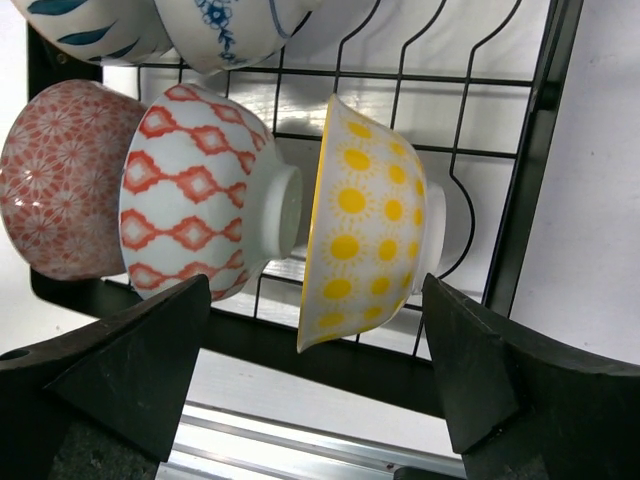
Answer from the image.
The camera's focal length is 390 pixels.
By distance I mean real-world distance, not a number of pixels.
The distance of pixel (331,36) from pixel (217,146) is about 12 cm.
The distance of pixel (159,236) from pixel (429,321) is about 11 cm.
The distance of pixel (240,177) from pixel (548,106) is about 13 cm.
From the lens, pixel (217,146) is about 17 cm away.
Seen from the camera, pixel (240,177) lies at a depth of 17 cm.
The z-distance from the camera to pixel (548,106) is 17 cm.
